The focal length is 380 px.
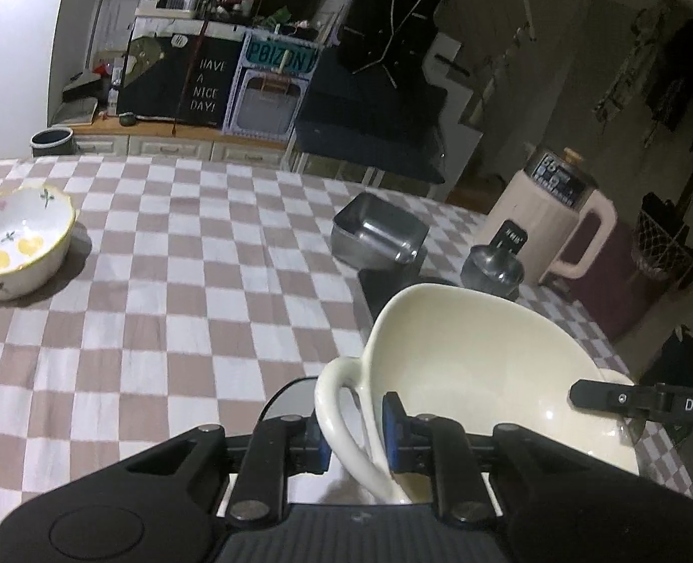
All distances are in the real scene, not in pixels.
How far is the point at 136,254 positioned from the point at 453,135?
2232 mm

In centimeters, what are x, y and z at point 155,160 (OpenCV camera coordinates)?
(-27.9, -18.2, 47.9)

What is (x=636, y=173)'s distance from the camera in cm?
176.2

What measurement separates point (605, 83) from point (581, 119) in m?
0.36

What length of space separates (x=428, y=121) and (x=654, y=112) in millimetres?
1327

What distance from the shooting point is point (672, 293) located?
1.53 m

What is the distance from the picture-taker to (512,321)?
0.716 feet

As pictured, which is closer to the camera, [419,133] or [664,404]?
[664,404]

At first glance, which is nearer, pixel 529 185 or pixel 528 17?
pixel 529 185

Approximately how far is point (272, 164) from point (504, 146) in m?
1.83

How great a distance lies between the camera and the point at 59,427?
7.42 inches

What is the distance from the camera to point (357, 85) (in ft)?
5.81

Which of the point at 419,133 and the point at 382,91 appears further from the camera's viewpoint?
the point at 419,133

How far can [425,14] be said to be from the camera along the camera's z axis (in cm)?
156.1

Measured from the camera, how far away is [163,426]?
22.6cm

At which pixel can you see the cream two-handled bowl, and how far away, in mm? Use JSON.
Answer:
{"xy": [487, 350], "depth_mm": 217}

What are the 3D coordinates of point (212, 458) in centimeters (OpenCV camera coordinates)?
(-3.3, 4.2, 7.9)

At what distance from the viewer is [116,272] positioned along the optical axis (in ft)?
1.02

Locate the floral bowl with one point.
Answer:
[15,242]
